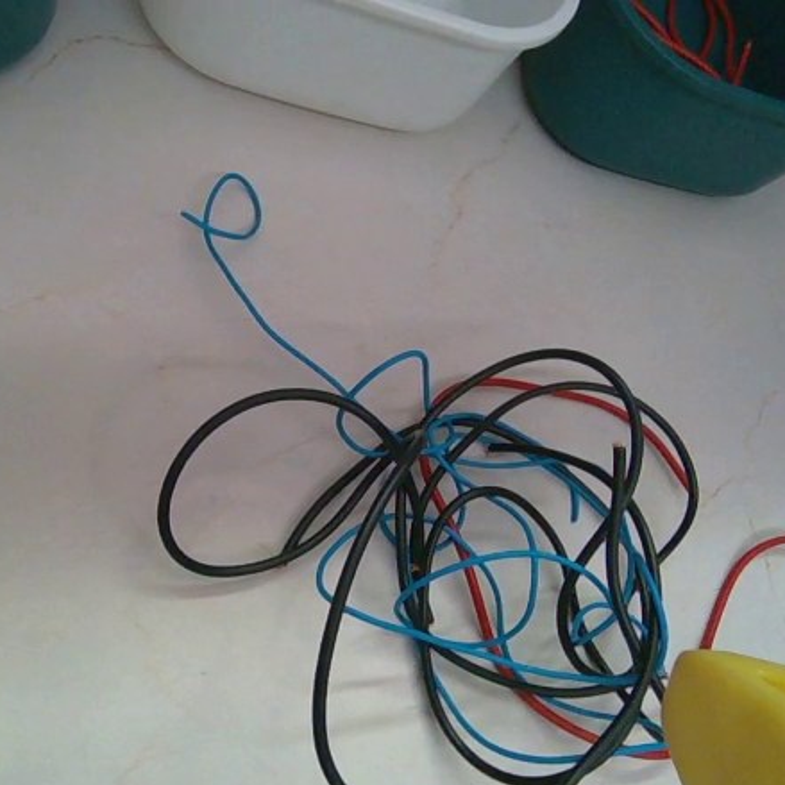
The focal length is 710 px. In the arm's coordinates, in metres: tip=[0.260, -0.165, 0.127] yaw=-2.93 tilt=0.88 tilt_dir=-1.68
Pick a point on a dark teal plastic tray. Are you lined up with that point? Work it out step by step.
Dark teal plastic tray: at (614, 97)
Going straight down, the gripper lands at: (165, 696)
Error right in the image ≈ 0.157 m
Error up in the image ≈ 0.223 m
Image right, in the arm's axes = (cos(yaw), sin(yaw)) = (cos(-2.93), sin(-2.93)) = (-0.978, -0.210)
Image up, in the arm's axes = (-sin(yaw), cos(yaw)) = (0.210, -0.978)
Move = error right × image right + error up × image up = 0.157 × (-0.978, -0.210) + 0.223 × (0.210, -0.978) = (-0.107, -0.251) m
Goal = tip + move = (0.260, -0.165) + (-0.107, -0.251) = (0.153, -0.416) m
Distance to move = √((-0.107)² + (-0.251)²) = 0.273 m
Lined up (within 0.02 m)? 0.273 ≥ 0.02, so no
